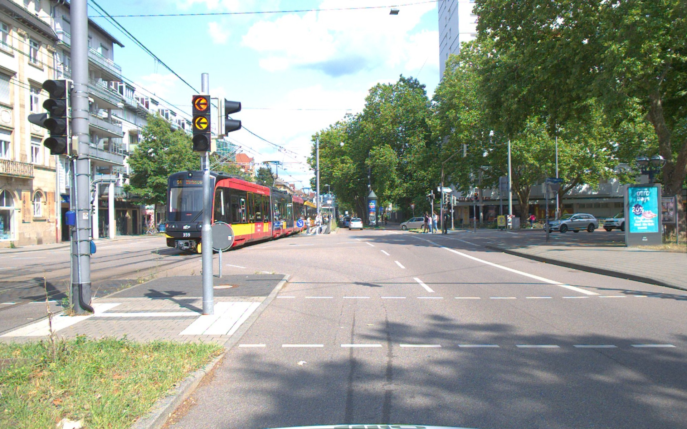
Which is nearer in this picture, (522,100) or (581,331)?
(581,331)

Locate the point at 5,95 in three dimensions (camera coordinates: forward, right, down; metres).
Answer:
(39.44, -23.44, -7.54)

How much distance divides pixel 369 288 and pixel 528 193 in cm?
6027

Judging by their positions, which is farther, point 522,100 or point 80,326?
point 522,100

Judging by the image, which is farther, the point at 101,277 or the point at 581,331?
the point at 101,277

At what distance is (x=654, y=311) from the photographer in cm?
908

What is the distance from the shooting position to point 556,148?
5592cm

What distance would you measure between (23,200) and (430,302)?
39410 mm

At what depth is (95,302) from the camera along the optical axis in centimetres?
995

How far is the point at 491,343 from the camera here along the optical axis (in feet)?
22.7

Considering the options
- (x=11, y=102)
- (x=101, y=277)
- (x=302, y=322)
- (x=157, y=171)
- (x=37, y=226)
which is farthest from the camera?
(x=157, y=171)

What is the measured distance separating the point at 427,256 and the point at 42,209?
33.9 metres

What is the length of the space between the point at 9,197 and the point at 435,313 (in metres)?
39.7

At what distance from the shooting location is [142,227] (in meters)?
76.7

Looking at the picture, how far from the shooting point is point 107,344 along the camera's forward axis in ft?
20.8

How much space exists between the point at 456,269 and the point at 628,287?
5503mm

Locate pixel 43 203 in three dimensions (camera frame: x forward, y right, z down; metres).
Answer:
(43.76, -23.18, -0.56)

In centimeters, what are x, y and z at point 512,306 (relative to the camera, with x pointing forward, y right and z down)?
(960, 272, 152)

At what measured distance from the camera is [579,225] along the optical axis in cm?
4548

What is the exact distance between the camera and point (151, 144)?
69471 millimetres

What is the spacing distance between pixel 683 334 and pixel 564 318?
1578 millimetres

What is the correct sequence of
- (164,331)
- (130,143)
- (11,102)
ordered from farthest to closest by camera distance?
(130,143), (11,102), (164,331)

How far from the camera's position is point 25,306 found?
1030 centimetres
